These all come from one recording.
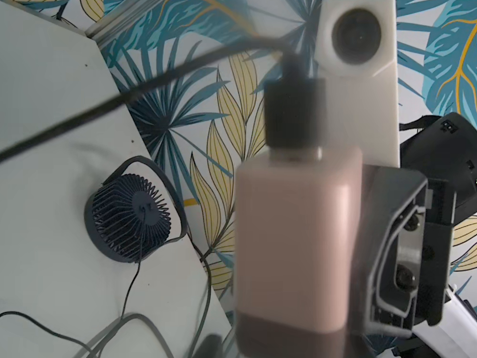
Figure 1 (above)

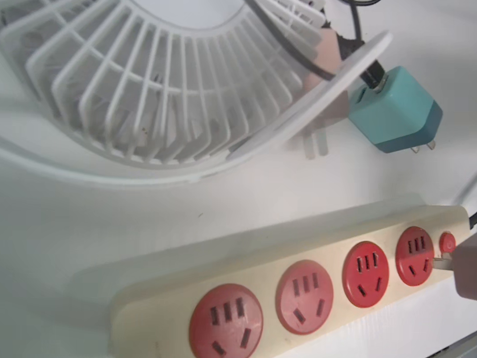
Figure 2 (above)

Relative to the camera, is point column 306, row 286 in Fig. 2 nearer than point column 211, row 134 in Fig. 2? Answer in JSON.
{"result": false}
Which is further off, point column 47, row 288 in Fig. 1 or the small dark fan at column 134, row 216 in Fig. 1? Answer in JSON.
{"result": "small dark fan at column 134, row 216 in Fig. 1"}
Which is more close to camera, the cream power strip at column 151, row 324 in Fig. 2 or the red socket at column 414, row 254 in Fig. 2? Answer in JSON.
{"result": "cream power strip"}
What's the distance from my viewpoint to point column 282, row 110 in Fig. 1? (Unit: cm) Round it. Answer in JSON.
{"result_cm": 7}
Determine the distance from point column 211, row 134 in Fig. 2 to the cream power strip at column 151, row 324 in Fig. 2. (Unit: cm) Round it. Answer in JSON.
{"result_cm": 8}
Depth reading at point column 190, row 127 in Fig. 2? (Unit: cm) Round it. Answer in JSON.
{"result_cm": 10}
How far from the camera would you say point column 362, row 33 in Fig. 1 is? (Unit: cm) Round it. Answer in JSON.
{"result_cm": 13}
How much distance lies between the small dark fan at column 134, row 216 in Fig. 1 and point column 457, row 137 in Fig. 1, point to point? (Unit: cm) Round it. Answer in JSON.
{"result_cm": 47}
